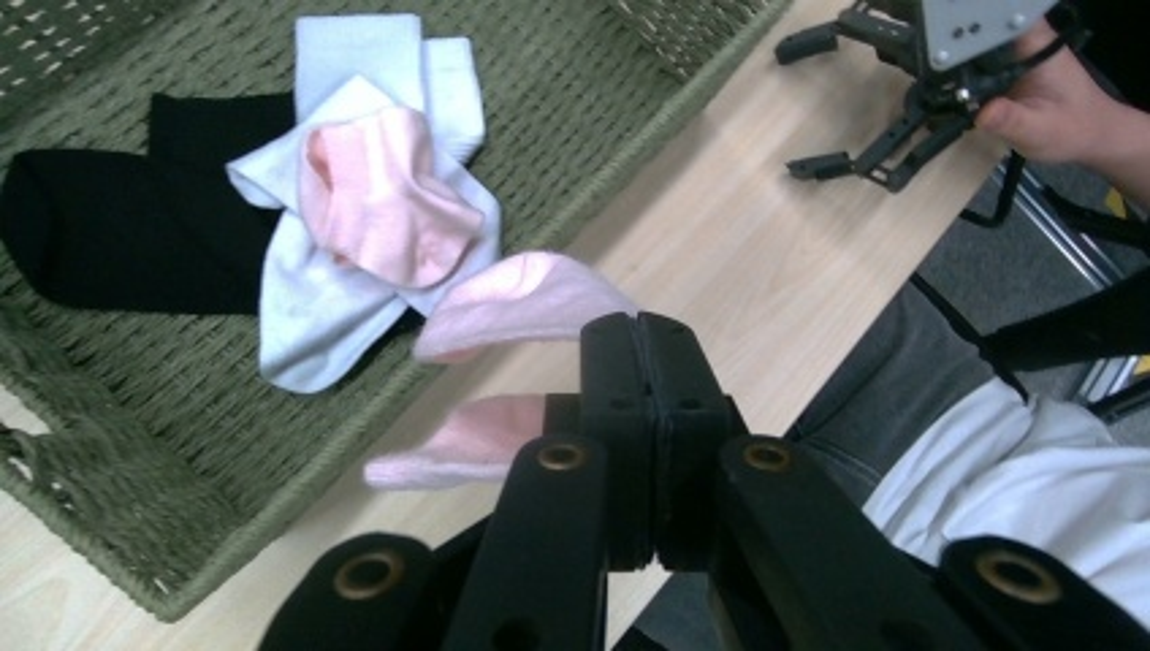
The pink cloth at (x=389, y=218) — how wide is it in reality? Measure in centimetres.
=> Around 6.7 centimetres across.
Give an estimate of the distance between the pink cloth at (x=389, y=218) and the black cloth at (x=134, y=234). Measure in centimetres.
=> About 13.5 centimetres, straight-line.
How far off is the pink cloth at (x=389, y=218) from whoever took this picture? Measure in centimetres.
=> Maybe 29.3 centimetres.
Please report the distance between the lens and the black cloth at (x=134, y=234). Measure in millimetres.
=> Looks like 301 millimetres.
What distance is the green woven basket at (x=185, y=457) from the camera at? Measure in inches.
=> Maybe 12.0 inches.
